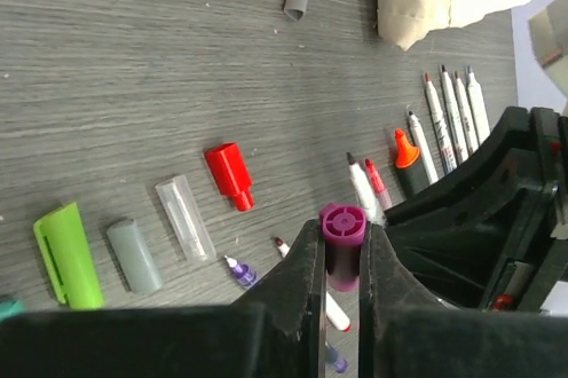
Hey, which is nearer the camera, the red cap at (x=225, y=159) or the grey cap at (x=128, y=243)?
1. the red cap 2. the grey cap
2
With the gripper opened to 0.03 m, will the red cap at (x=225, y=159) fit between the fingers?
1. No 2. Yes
2
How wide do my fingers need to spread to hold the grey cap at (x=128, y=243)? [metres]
0.013 m
